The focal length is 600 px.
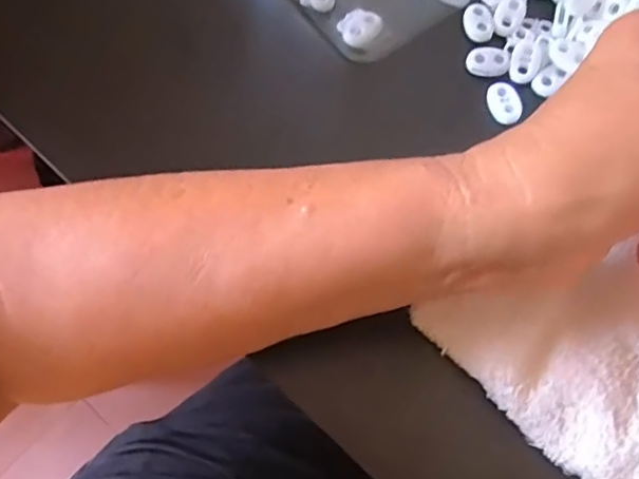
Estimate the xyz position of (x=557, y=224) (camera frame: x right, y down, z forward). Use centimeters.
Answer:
(7.5, -0.5, 18.6)

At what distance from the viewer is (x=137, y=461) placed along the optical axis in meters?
0.415

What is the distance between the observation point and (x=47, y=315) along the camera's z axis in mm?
214

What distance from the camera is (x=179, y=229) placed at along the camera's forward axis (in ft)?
0.691

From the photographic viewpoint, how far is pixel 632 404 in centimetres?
23.5

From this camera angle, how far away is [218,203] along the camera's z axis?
0.215 metres

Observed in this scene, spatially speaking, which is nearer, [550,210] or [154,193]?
[550,210]

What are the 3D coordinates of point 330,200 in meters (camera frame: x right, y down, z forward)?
(0.004, -0.013, 0.204)

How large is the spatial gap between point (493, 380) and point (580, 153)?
105mm

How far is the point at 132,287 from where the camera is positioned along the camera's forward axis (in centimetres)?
21.0

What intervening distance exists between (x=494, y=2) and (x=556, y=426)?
0.737 ft

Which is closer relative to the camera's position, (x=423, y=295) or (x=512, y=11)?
(x=423, y=295)

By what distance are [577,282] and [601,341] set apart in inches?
1.04

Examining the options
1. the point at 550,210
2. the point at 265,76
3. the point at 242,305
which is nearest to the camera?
the point at 550,210

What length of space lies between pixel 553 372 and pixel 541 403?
1.4 centimetres

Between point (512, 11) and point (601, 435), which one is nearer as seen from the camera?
point (601, 435)

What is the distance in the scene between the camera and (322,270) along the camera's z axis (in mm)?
203

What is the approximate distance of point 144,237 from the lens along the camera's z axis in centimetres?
21.1

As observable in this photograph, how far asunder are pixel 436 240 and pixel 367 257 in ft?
0.079

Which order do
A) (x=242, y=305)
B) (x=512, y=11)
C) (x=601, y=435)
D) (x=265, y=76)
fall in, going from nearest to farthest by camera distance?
1. (x=242, y=305)
2. (x=601, y=435)
3. (x=512, y=11)
4. (x=265, y=76)

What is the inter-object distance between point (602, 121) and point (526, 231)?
4.0 centimetres

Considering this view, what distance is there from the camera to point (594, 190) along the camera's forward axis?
17.9cm

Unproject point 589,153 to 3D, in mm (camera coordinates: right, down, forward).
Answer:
(82, -26, 179)
